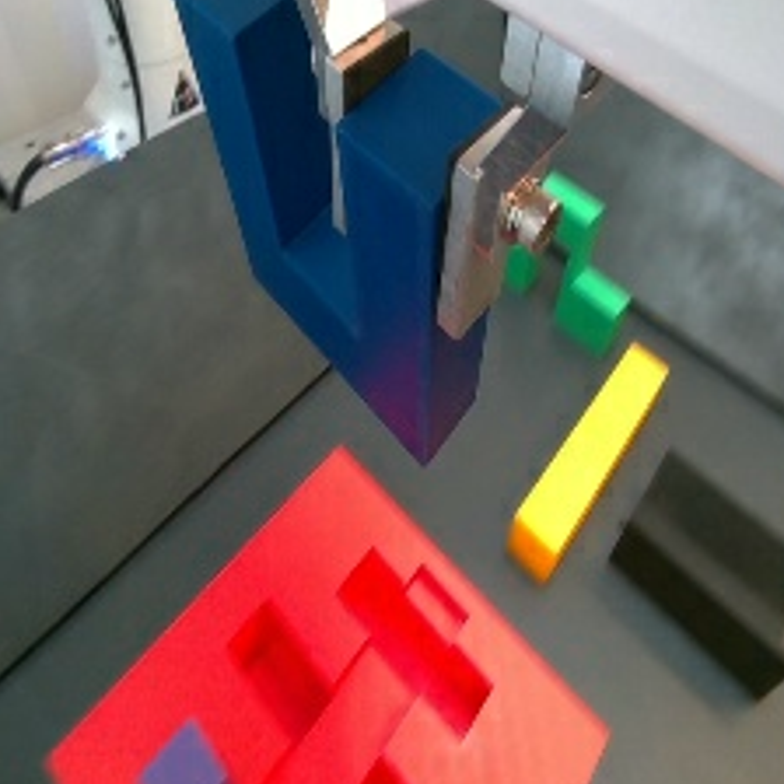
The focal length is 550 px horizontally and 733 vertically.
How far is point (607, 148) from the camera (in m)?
0.62
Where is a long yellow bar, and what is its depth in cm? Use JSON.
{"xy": [544, 523], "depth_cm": 41.5}
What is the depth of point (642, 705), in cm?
38.4
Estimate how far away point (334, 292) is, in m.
0.19
